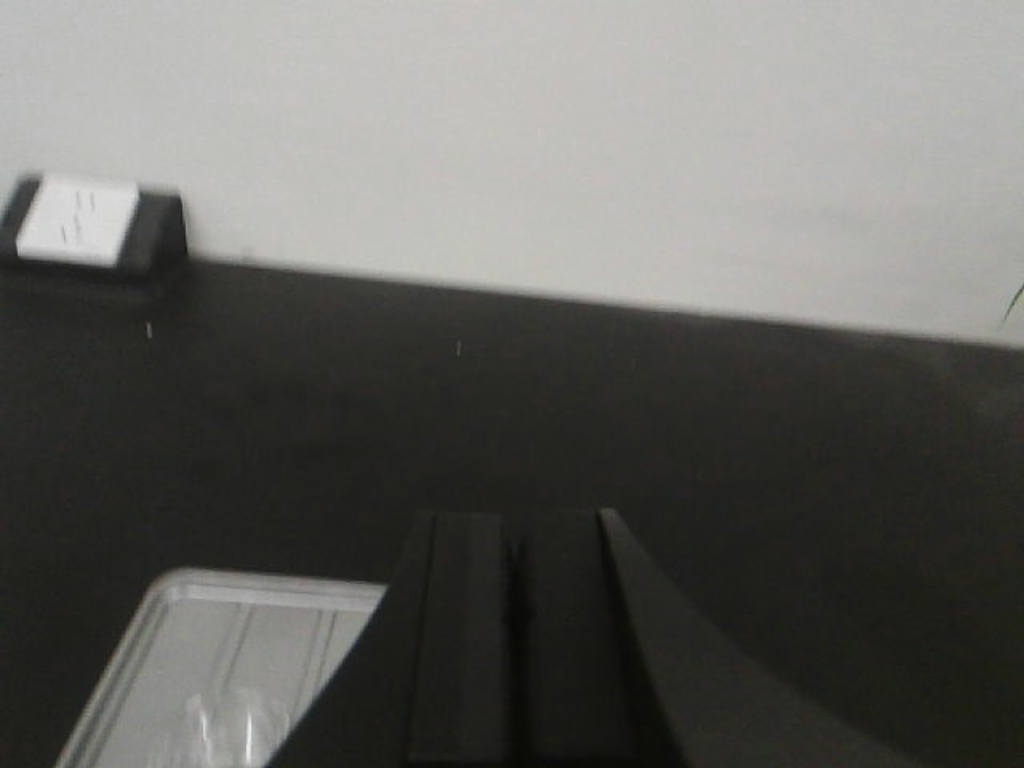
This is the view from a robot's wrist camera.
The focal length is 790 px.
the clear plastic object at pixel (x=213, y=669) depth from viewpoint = 15.9 in
